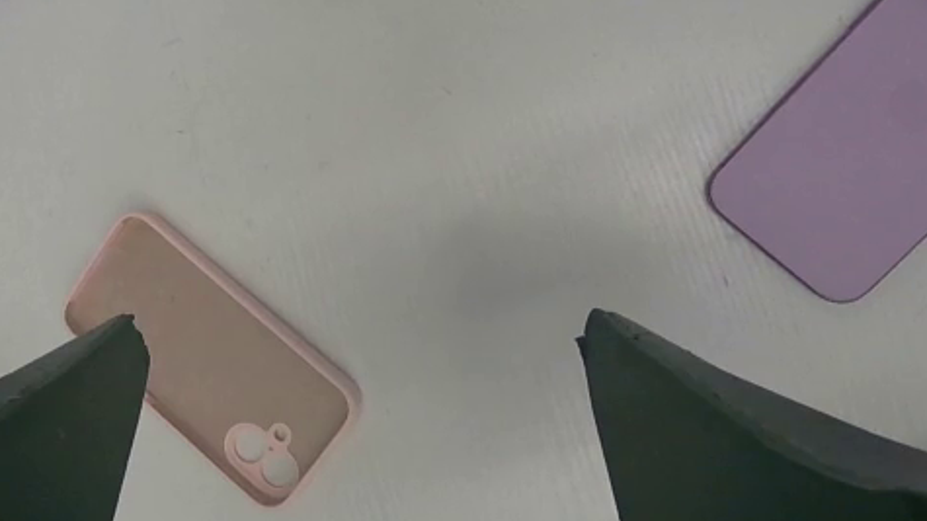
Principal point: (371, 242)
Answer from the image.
hey, could you tell me where the purple phone is compared to the gripper's fingertips? i'd like x, y, z in mm, with the camera's axes being x right, y down, z forward.
=> (189, -52, 132)
